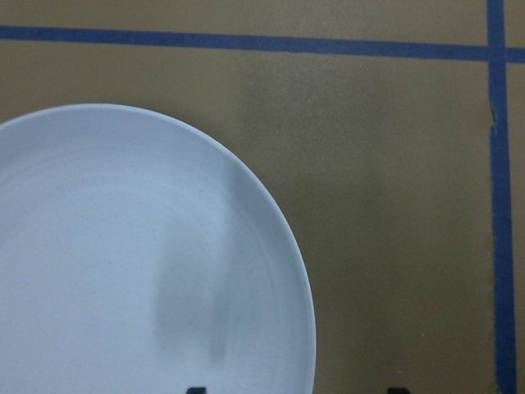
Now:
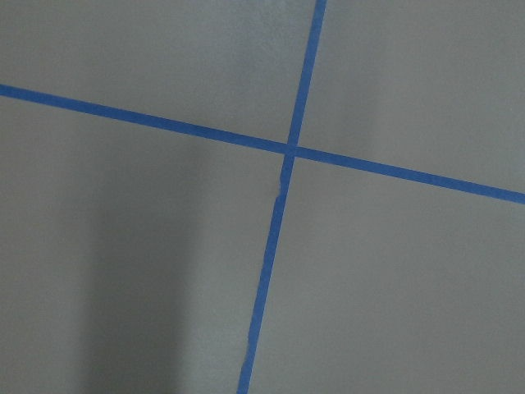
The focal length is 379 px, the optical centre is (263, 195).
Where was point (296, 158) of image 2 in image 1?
[509, 65]
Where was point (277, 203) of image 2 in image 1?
[495, 136]
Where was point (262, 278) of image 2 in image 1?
[498, 265]
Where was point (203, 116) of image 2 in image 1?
[351, 27]
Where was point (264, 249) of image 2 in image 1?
[490, 213]
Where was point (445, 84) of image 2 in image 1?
out of view
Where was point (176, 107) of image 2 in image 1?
[311, 20]
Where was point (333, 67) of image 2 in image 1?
out of view
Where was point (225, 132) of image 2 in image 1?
[389, 43]
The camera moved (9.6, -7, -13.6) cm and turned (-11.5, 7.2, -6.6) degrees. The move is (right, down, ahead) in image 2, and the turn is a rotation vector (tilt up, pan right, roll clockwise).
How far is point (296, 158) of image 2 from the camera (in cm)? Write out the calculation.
Match in image 1: (509, 65)
Lens distortion: small
With the camera's turn undone = (509, 65) rotated by (11.5, -7.2, 6.6) degrees = (480, 14)
Shift in x = 480 − 296 = 184 px
Pixels from centre = 480 − 263 = 217 px
Depth = (focal length × move right − pixels from centre × move ahead) ÷ shift = (379 × 9.6 − 217 × (-13.6)) ÷ 184 = (3638.4 − (-2951.2)) ÷ 184 = 6589.6 ÷ 184 = 35.8 cm
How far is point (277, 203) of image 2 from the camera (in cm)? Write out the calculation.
Match in image 1: (495, 136)
Lens distortion: small
With the camera's turn undone = (495, 136) rotated by (11.5, -7.2, 6.6) degrees = (452, 86)
Shift in x = 452 − 277 = 175 px
Pixels from centre = 452 − 263 = 189 px
Depth = (focal length × move right − pixels from centre × move ahead) ÷ shift = (379 × 9.6 − 189 × (-13.6)) ÷ 175 = (3638.4 − (-2570.4)) ÷ 175 = 6208.8 ÷ 175 = 35.5 cm
